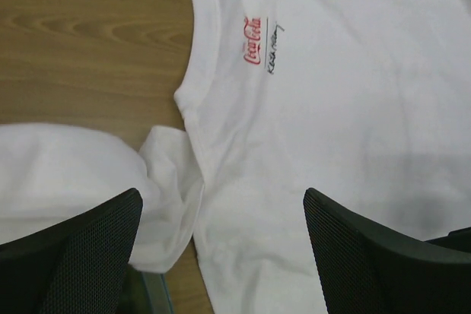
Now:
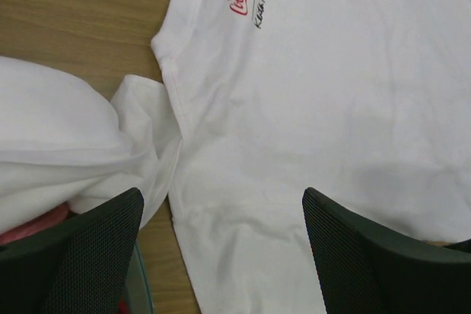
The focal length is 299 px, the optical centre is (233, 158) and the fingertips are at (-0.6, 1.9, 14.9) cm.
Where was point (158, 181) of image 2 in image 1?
[183, 222]
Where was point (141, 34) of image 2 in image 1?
[165, 88]
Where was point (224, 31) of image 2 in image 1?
[239, 80]
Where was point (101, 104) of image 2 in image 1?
[131, 156]
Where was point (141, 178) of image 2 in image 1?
[168, 222]
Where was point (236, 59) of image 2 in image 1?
[251, 104]
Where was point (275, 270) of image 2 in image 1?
[297, 305]
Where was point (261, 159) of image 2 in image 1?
[279, 197]
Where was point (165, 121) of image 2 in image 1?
[188, 166]
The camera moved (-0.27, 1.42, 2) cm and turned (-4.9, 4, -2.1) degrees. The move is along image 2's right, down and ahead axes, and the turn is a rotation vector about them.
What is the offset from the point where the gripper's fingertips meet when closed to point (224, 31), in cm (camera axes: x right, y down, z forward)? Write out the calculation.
Same point in image 1: (239, 80)
Lens distortion: small
With the camera's turn undone = (239, 80) rotated by (4.9, -4, 2.1) degrees = (221, 52)
Parallax in y = 52 − 31 = 21 px
Pixels from centre = 52 − 158 = -106 px
Depth = (focal length × move down − pixels from centre × move ahead) ÷ parallax = (299 × 1.42 − (-106) × 2) ÷ 21 = (424.58 − (-212)) ÷ 21 = 636.58 ÷ 21 = 30.3 cm
Right of the camera = (x − centre x) × depth ÷ focal length = (224 − 233) × 30.3 ÷ 299 = -0.9 cm
Down from the camera = (y − centre y) × depth ÷ focal length = (31 − 158) × 30.3 ÷ 299 = -12.9 cm
Offset = (right, down, depth) − fingertips = (-0.9, -12.9, 30.3) − (-0.6, 1.9, 14.9) = (-0.3, -14.8, 15.4) cm
Between the fingers? no
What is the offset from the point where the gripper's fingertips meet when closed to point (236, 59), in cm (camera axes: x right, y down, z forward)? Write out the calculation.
Same point in image 1: (251, 104)
Lens distortion: small
With the camera's turn undone = (251, 104) rotated by (4.9, -4, 2.1) degrees = (233, 78)
Parallax in y = 78 − 59 = 19 px
Pixels from centre = 78 − 158 = -80 px
Depth = (focal length × move down − pixels from centre × move ahead) ÷ parallax = (299 × 1.42 − (-80) × 2) ÷ 19 = (424.58 − (-160)) ÷ 19 = 584.58 ÷ 19 = 30.8 cm
Right of the camera = (x − centre x) × depth ÷ focal length = (236 − 233) × 30.8 ÷ 299 = 0.3 cm
Down from the camera = (y − centre y) × depth ÷ focal length = (59 − 158) × 30.8 ÷ 299 = -10.2 cm
Offset = (right, down, depth) − fingertips = (0.3, -10.2, 30.8) − (-0.6, 1.9, 14.9) = (0.9, -12.1, 15.9) cm
Between the fingers? no
